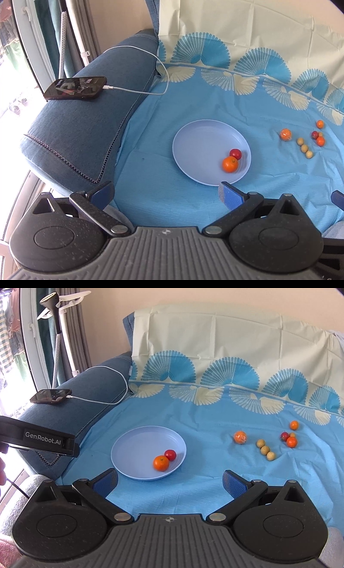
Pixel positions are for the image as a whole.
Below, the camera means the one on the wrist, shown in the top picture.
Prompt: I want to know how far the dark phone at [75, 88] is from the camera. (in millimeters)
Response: 304

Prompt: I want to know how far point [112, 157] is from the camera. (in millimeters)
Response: 362

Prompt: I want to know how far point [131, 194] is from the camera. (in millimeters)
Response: 328

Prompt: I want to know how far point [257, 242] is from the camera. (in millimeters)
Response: 47

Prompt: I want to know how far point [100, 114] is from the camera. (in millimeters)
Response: 320

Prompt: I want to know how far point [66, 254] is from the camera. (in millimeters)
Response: 38

